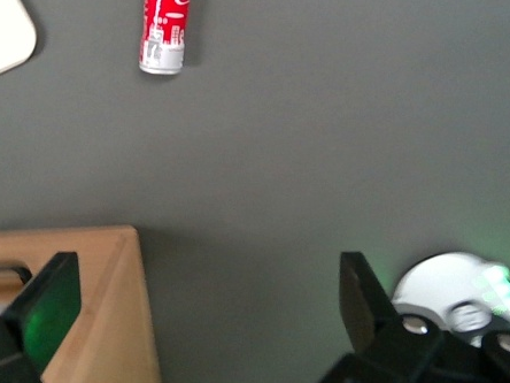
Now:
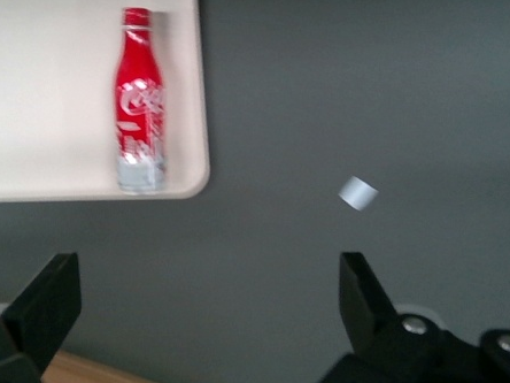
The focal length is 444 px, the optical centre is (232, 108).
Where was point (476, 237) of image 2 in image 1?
[286, 0]
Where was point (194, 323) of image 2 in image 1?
[90, 170]
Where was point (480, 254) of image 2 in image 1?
[296, 13]
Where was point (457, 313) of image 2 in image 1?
[299, 72]
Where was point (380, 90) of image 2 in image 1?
out of view
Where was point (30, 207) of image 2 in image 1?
out of view
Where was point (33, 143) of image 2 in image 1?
out of view
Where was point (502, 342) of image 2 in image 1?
on the gripper
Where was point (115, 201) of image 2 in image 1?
out of view
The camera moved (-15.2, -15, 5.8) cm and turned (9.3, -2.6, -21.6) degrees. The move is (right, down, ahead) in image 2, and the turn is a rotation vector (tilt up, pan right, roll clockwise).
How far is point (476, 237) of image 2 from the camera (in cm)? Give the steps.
Same point in image 1: (286, 0)
Lens distortion: small
Corrected for the turn = (286, 0) rotated by (-9.3, 2.6, 21.6) degrees = (327, 102)
Disparity in x = 327 − 476 = -149 px
Pixels from centre = 327 − 232 = 95 px
Depth = (focal length × move right − pixels from centre × move ahead) ÷ disparity = (444 × (-15.2) − 95 × 5.8) ÷ (-149) = (-6748.8 − 551) ÷ (-149) = -7299.8 ÷ (-149) = 49.0 cm
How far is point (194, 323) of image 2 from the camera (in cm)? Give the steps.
Same point in image 1: (90, 170)
Lens distortion: small
Corrected for the turn = (90, 170) rotated by (-9.3, 2.6, 21.6) degrees = (82, 188)
Disparity in y = 188 − 323 = -135 px
Pixels from centre = 188 − 108 = 80 px
Depth = (focal length × move down − pixels from centre × move ahead) ÷ disparity = (444 × (-15) − 80 × 5.8) ÷ (-135) = (-6660 − 464) ÷ (-135) = -7124 ÷ (-135) = 52.8 cm
